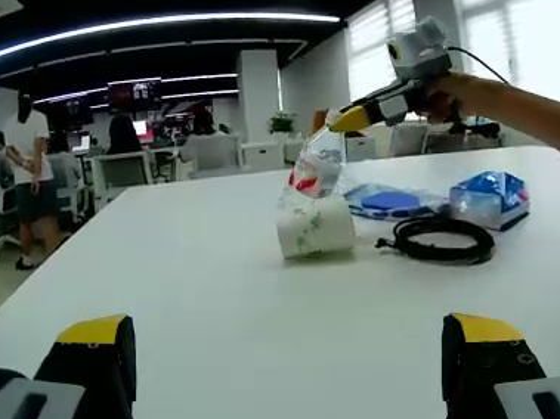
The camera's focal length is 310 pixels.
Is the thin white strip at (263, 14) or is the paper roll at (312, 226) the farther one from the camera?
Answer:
That would be the thin white strip.
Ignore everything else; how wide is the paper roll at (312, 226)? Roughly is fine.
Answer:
I'd put it at 8cm.
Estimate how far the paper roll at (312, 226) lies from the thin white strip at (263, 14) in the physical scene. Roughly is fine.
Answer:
They're about 491cm apart.
